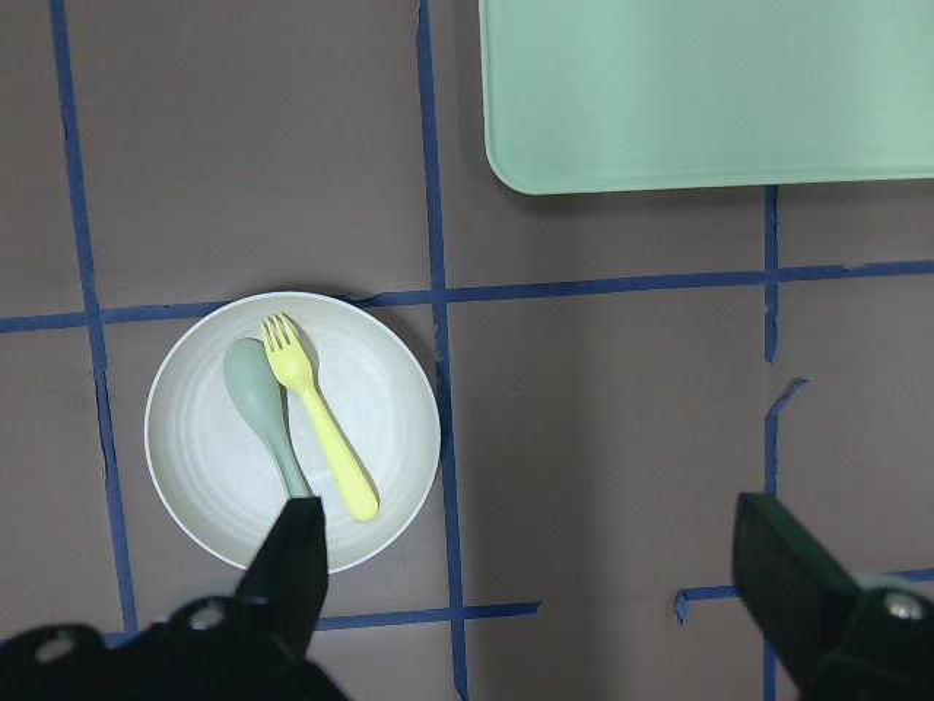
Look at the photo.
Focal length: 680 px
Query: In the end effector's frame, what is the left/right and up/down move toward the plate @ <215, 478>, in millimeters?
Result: Left by 206 mm / down by 120 mm
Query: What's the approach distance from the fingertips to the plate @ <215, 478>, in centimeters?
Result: 30.5 cm
